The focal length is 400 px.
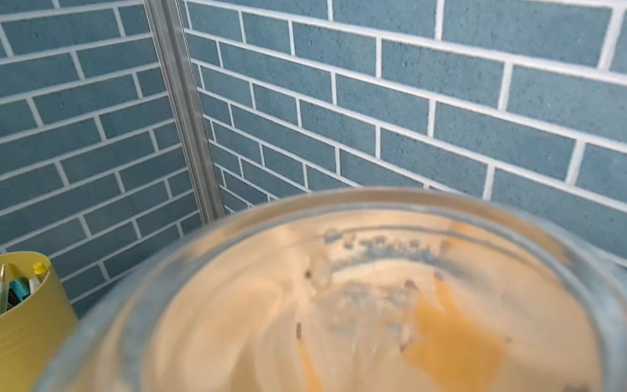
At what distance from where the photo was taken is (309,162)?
0.567m

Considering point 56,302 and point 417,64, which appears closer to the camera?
point 417,64

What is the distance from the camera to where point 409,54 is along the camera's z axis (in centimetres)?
38.9

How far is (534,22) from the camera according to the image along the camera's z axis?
0.288 m

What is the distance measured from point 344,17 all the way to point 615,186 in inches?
11.80

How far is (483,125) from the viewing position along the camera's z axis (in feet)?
1.166

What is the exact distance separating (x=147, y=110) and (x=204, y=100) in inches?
3.49

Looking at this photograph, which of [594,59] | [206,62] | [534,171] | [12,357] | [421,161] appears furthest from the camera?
[206,62]

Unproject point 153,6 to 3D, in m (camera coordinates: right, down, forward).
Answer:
(-0.215, -0.245, 0.592)

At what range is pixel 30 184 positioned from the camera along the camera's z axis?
0.573 metres

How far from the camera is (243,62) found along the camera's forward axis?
1.909 ft

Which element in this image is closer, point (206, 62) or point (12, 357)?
point (12, 357)

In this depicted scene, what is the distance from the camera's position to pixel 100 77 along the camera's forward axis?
0.582 meters

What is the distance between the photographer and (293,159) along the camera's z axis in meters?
0.590

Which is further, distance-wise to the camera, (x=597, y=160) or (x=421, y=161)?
(x=421, y=161)

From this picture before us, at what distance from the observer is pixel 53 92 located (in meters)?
0.555

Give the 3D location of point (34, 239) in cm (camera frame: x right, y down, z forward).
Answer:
(-36.7, 5.4, 59.7)

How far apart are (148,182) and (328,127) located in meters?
0.321

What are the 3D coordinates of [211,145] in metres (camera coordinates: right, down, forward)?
(-0.168, -0.081, 0.722)

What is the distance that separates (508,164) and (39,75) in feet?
1.821

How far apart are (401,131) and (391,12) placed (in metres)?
0.115

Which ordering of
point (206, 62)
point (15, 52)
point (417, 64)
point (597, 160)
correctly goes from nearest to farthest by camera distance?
point (597, 160)
point (417, 64)
point (15, 52)
point (206, 62)
